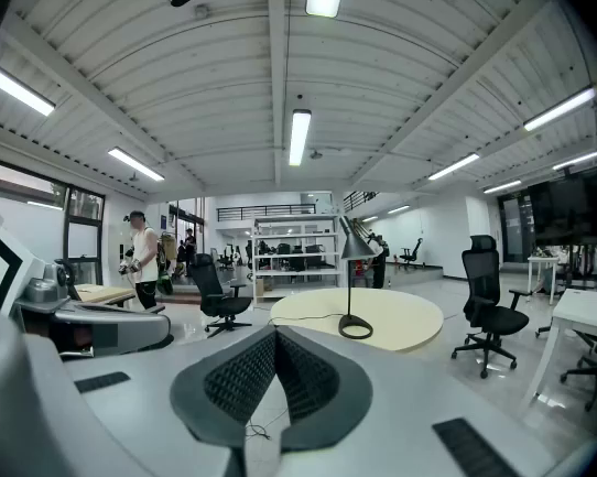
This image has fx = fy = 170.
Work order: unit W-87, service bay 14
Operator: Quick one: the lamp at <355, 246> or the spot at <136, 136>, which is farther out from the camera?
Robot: spot at <136, 136>
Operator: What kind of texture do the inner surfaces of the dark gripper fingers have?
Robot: They have a raised, repeating grid-like texture.
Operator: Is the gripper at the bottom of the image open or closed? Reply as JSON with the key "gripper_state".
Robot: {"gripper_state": "open"}
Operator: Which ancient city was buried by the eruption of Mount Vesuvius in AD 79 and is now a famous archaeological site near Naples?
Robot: Pompeii
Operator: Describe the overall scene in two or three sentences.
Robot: This is a wide-angle view of a bright, open workspace with a white ribbed ceiling and strip lights. A round pale table with a dark lamp on it stands in the middle, with black office chairs on either side and white shelving behind. A few people can be seen in the background, and parts of a gripper fill the foreground.
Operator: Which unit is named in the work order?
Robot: Unit W-87
